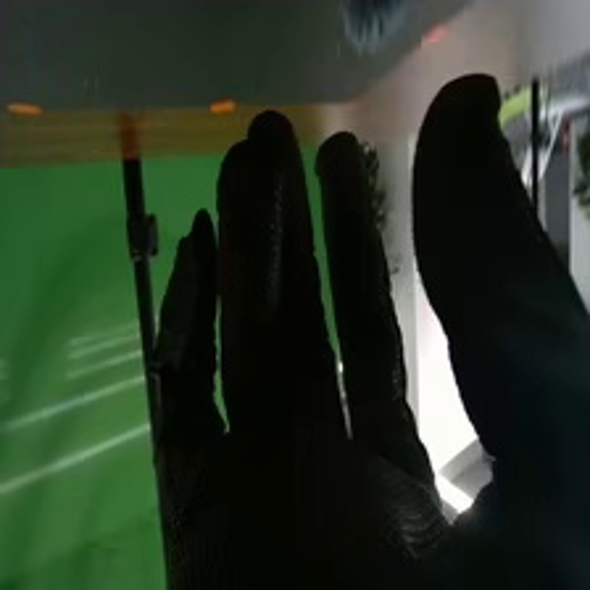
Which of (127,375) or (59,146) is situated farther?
(127,375)

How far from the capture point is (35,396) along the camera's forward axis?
0.973 metres

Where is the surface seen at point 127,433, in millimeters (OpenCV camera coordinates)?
(-639, 297, 1110)

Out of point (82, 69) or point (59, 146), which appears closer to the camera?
point (82, 69)

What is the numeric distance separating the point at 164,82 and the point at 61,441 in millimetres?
1115

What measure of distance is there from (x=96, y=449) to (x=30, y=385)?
0.230 meters

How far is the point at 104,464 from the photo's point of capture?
1.075 m

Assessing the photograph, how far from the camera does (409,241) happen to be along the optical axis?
7.920ft

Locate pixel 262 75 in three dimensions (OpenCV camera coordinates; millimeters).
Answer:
(-31, -106, 257)

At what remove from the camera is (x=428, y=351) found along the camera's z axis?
7.573 feet

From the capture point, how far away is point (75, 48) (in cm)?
18.4

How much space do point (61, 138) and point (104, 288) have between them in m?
0.918

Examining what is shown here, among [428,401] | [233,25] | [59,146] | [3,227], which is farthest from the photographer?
[428,401]

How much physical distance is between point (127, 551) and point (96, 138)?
1136 millimetres

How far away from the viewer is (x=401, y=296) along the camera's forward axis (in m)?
2.462

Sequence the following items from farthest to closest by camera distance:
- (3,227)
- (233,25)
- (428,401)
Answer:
1. (428,401)
2. (3,227)
3. (233,25)

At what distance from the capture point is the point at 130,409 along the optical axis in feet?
3.646

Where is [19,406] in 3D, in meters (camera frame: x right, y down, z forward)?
(-0.901, 0.208, 0.956)

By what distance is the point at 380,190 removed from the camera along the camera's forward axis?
8.593ft

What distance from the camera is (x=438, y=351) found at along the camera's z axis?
2276 millimetres

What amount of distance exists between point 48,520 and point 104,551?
7.32 inches

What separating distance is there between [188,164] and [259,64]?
103.1cm
